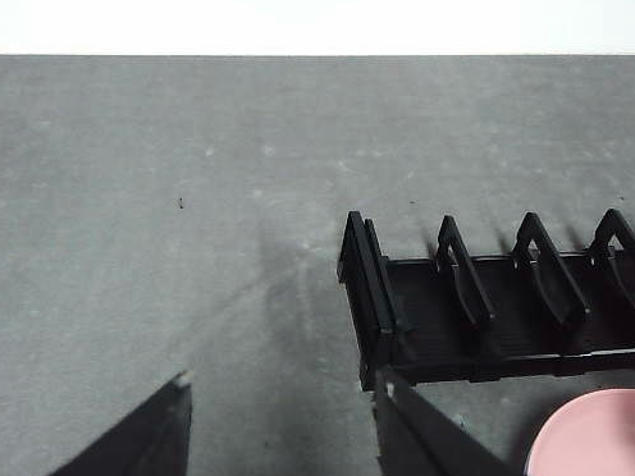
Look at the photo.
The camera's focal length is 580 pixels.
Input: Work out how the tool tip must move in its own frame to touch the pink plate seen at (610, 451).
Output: Right: 22.8 cm, down: 20.6 cm, forward: 23.1 cm
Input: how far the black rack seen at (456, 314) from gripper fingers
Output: 39.5 cm
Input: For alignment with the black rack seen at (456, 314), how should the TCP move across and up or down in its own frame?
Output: Right: 14.3 cm, down: 15.1 cm
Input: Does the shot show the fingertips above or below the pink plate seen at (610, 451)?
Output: Above
